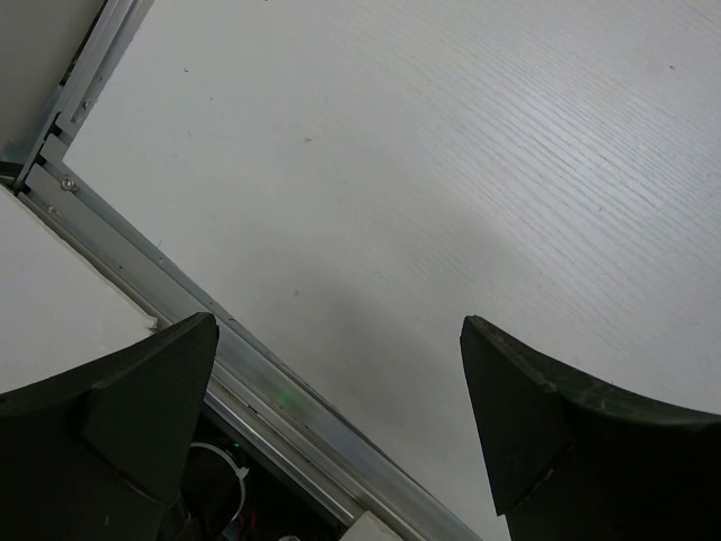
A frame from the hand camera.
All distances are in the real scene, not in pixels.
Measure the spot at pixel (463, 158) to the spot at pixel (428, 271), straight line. roughly 74 mm
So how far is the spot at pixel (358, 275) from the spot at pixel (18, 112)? roughly 329 mm
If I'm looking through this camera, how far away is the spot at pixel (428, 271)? roughly 289 mm
